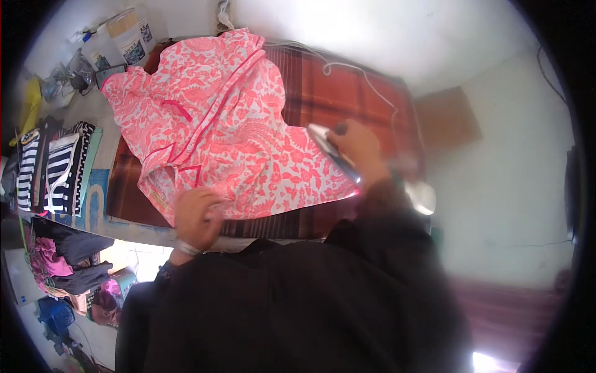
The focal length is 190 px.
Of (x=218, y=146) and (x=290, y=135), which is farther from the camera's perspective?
(x=290, y=135)

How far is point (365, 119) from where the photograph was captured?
54.7 cm

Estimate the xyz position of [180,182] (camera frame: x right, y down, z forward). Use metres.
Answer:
(-0.222, -0.026, 0.356)

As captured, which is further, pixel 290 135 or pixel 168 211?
pixel 290 135

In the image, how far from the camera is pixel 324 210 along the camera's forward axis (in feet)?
1.540

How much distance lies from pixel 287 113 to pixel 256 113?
0.107 metres

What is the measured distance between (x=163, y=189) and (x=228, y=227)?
0.181 meters

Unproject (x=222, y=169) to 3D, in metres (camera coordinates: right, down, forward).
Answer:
(-0.147, -0.058, 0.415)

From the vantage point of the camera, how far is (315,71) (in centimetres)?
51.6

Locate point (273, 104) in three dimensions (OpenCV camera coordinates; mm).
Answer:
(-33, -222, 433)

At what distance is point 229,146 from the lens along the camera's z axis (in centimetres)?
42.8

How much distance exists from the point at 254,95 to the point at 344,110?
11.14 inches

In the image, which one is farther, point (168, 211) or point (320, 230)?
point (320, 230)

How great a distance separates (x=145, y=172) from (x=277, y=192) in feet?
1.037

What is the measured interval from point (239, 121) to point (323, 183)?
0.839 feet

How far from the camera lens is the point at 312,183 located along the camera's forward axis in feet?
1.547

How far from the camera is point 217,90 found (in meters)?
0.386

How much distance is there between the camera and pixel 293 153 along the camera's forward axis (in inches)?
18.59

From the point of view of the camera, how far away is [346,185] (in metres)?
0.496

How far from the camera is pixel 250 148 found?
43.9 cm

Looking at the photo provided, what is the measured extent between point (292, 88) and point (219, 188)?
0.347 metres
